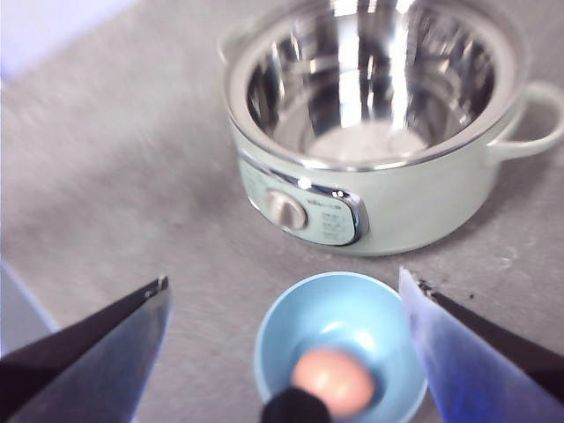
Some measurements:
- far object the spot at (83, 352) vs the egg located at (334, 380): the egg located at (334, 380)
- less depth (the spot at (522, 101) vs the spot at (279, 23)): the spot at (522, 101)
- estimated depth of the spot at (35, 224): 479 mm
- the spot at (281, 86) range from camera: 398 mm
- viewer distance to the spot at (210, 210): 446 mm
- camera range to the spot at (409, 357): 296 mm
